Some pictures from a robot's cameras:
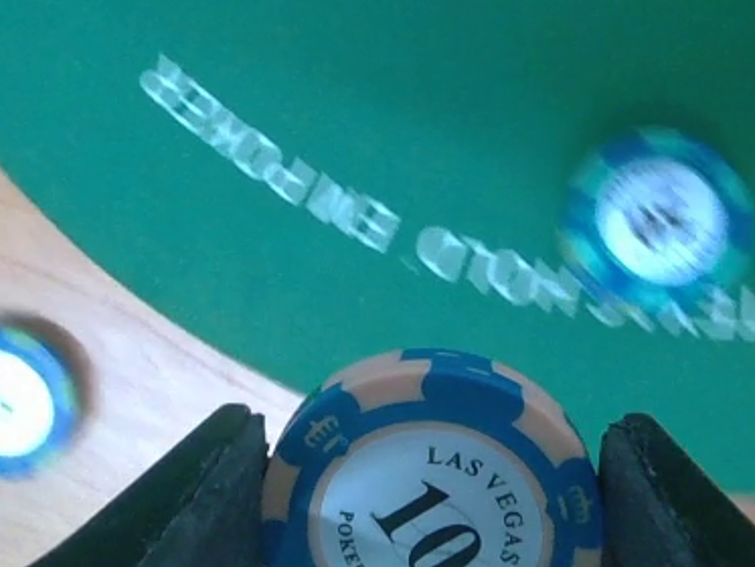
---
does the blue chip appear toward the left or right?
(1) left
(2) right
(2) right
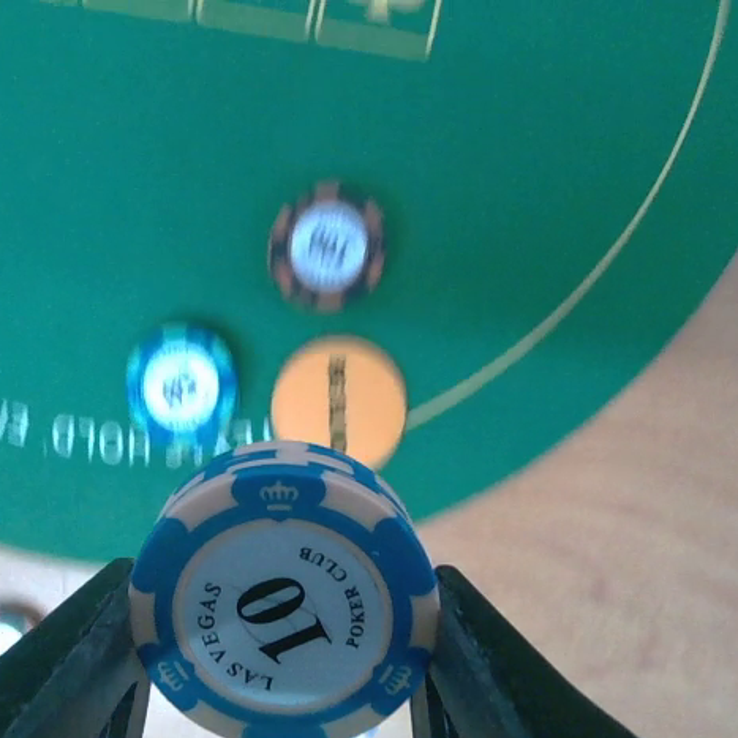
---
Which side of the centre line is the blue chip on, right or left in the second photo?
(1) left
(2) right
(1) left
